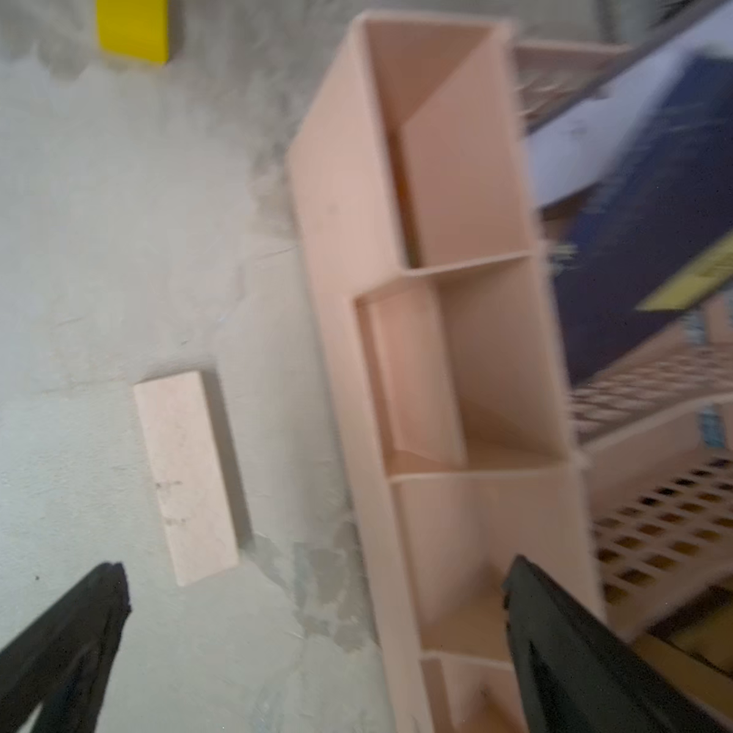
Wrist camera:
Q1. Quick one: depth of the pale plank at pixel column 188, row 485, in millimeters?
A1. 190 mm

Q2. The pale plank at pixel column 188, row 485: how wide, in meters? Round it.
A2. 0.03 m

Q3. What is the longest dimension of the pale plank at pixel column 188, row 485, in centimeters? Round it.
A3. 9 cm

